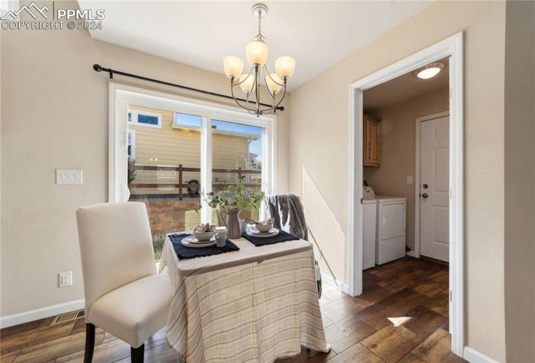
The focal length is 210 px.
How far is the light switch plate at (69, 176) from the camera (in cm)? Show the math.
Endpoints: (55, 177), (83, 177)
Real size ≈ 24.7 cm
Size in pixels = 83 − 55 = 28 px
Distance from the camera = focal length × real size ÷ size in pixels = 210 × 24.7 ÷ 28 = 185.2 cm
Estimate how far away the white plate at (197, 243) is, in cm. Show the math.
Endpoints: (180, 241), (216, 242)
Real size ≈ 22.9 cm
Size in pixels = √((216 − 180)² + (242 − 241)²) = 36 px
Distance from the camera = focal length × real size ÷ size in pixels = 210 × 22.9 ÷ 36 = 133.6 cm
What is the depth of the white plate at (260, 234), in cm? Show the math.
Endpoints: (246, 233), (279, 232)
Real size ≈ 24.1 cm
Size in pixels = √((279 − 246)² + (233 − 232)²) = 33 px
Distance from the camera = focal length × real size ÷ size in pixels = 210 × 24.1 ÷ 33 = 153.4 cm
